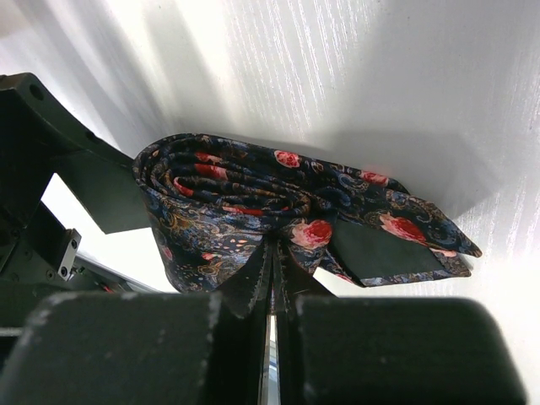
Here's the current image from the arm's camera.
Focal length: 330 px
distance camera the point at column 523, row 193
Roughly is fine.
About 12 centimetres
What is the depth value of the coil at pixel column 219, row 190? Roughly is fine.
About 16 centimetres
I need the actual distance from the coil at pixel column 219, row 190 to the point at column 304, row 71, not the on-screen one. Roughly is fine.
About 7 centimetres
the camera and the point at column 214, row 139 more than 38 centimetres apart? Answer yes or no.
No
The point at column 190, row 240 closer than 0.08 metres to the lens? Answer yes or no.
No
